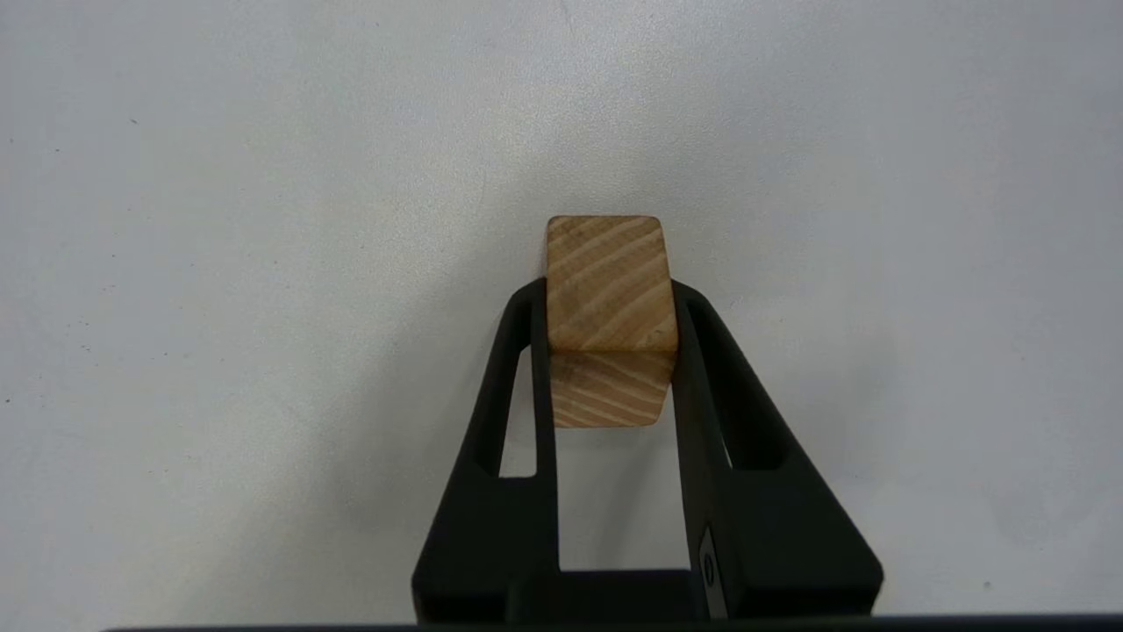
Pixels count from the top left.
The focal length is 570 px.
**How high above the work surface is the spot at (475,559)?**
Roughly 6.7cm.

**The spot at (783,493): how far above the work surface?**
Roughly 6.1cm.

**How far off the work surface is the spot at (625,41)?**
Roughly 0.0cm.

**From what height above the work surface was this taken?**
Roughly 12.7cm.

